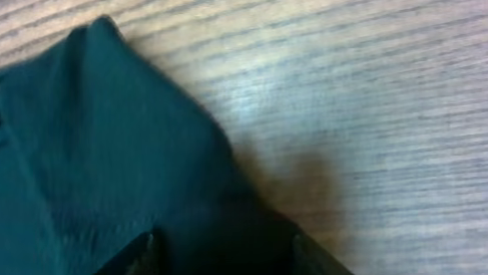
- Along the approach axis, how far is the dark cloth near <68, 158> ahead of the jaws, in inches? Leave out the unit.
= 1.3
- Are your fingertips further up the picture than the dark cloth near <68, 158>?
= no
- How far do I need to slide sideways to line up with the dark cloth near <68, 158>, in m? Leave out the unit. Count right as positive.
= -0.057
